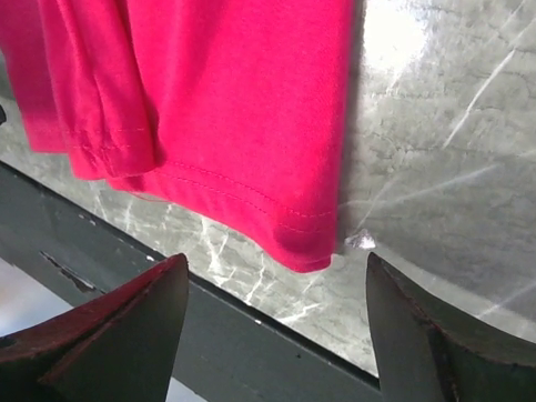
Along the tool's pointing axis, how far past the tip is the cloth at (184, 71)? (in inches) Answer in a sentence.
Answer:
Measured along the approach axis, the fingertips are short of the cloth at (184, 71) by 2.3 inches.
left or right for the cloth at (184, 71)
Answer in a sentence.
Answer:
In this image, the cloth at (184, 71) sits on the gripper's left.
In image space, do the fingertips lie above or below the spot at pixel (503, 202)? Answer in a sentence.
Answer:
The fingertips appear below the spot at pixel (503, 202) in the frame.
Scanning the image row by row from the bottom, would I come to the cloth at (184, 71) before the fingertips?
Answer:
No.
